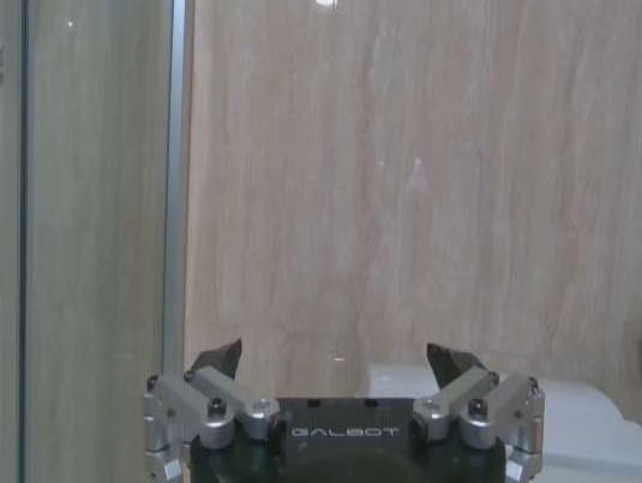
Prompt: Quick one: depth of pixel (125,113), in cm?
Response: About 76.2 centimetres.

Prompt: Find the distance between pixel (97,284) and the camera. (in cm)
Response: About 77.7 centimetres.

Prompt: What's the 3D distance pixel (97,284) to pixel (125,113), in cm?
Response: About 25.9 centimetres.

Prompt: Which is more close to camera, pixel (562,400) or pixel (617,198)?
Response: Pixel (562,400).

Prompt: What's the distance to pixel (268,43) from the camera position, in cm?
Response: About 81.2 centimetres.

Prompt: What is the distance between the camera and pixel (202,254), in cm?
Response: About 83.8 centimetres.

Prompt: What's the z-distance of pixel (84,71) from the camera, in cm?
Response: About 76.3 centimetres.

